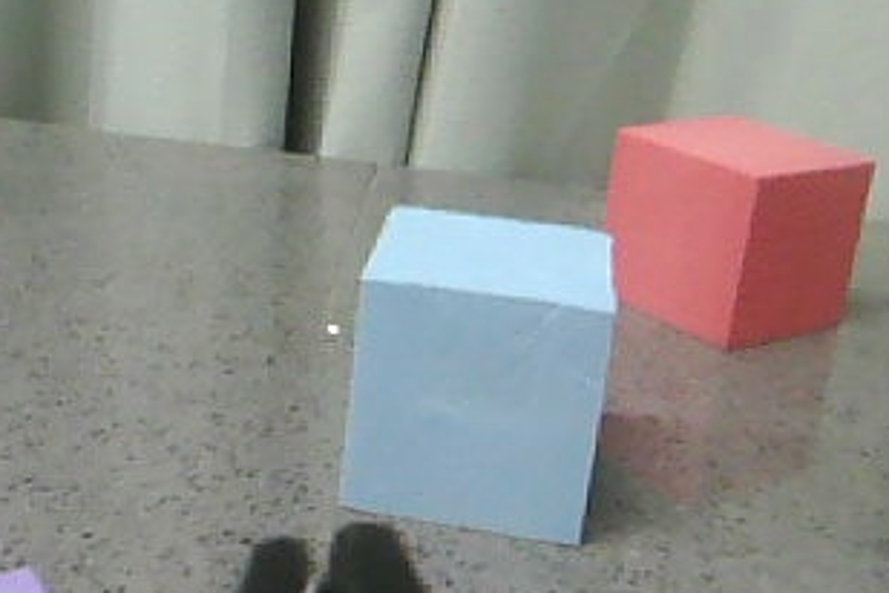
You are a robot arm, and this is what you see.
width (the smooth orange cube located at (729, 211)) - 3.3 inches
